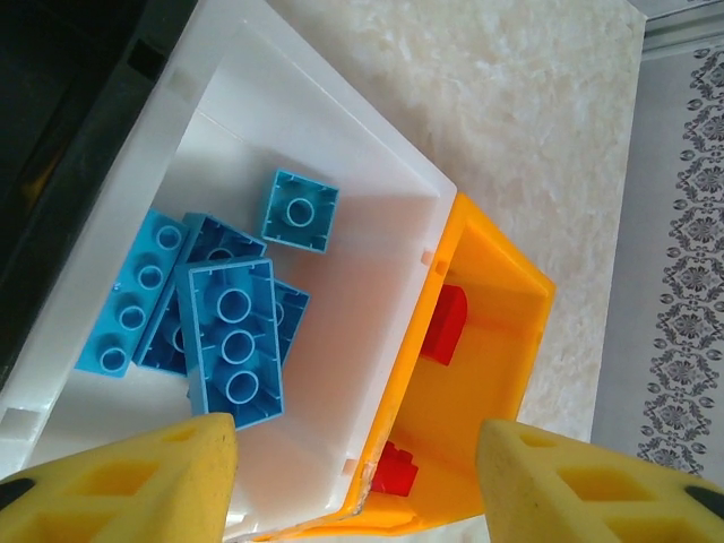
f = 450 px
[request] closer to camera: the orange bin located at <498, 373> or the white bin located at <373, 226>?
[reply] The white bin.
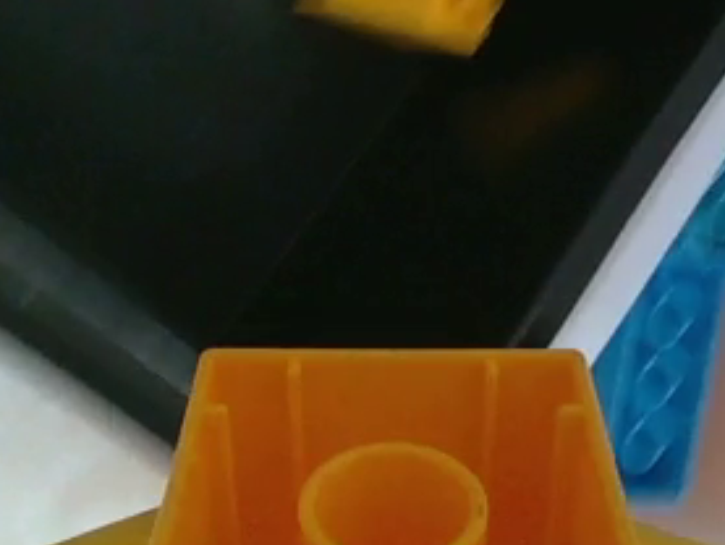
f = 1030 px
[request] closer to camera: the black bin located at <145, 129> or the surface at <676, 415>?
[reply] The black bin located at <145, 129>.
